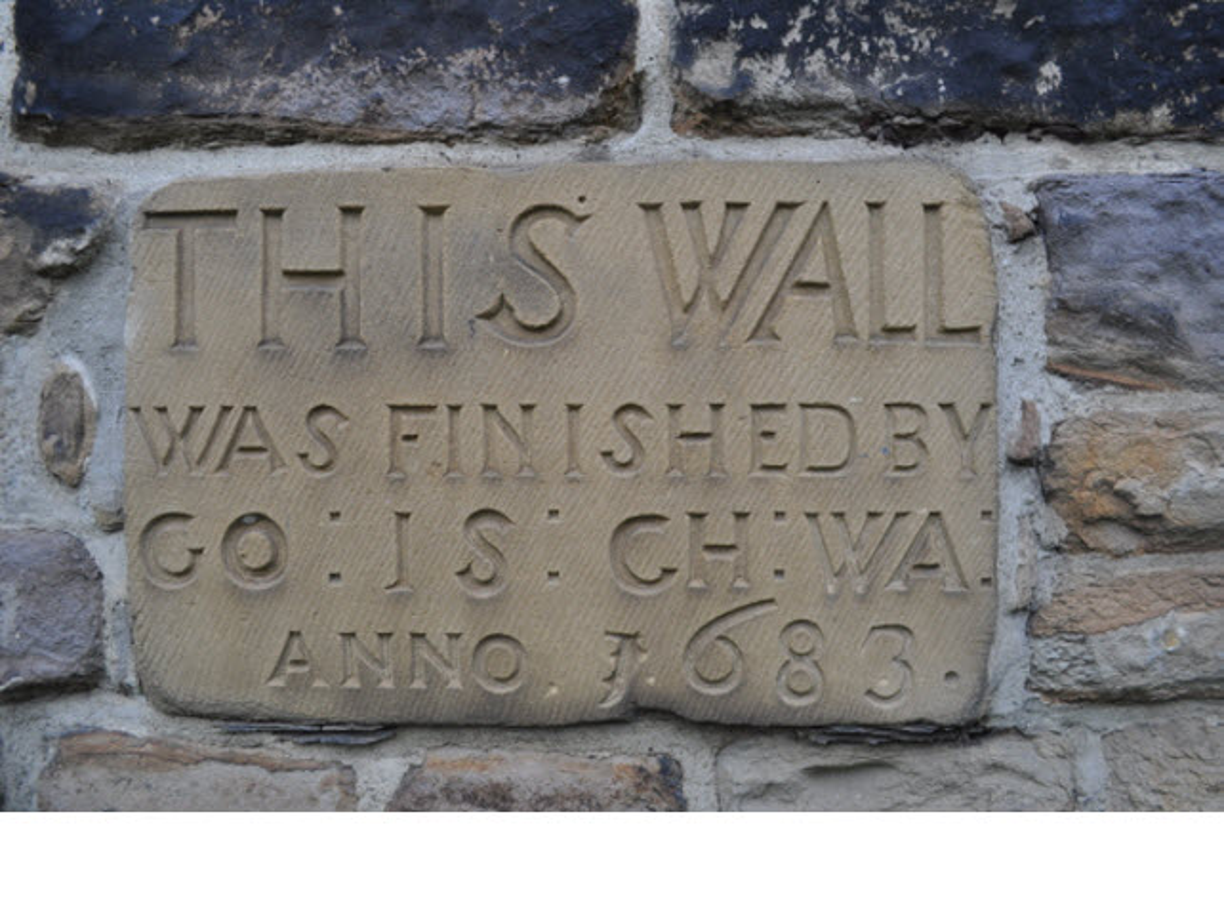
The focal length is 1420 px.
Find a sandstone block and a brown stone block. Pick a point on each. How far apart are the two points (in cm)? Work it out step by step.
Sandstone block: at (567, 445), depth ≈ 90.0 cm
Brown stone block: at (897, 776), depth ≈ 91.1 cm
Offset in the image plane ≈ 30.1 cm
Depth offset = 91.1 - 90.0 = 1.1 cm
Total distance = √(offset in the image plane² + depth offset²) = √(30.1² + 1.1²) = 30.1 cm
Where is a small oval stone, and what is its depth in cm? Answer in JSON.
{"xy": [65, 426], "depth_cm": 92.9}
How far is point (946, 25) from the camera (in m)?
0.899
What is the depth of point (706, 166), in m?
0.901
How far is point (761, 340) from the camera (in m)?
0.898
